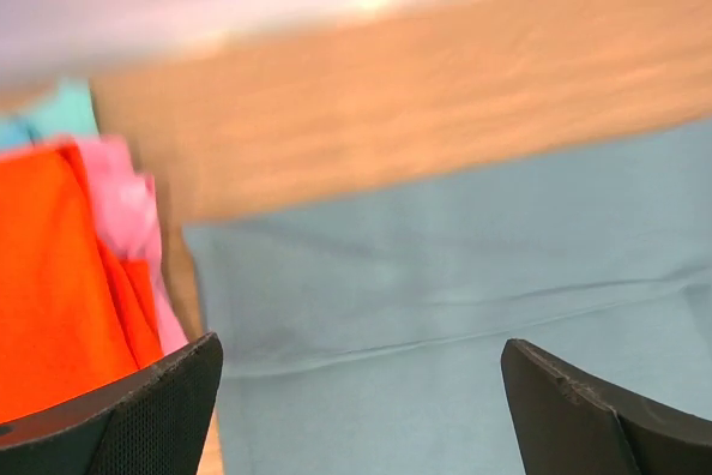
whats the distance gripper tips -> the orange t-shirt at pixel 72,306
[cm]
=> About 24.7 centimeters
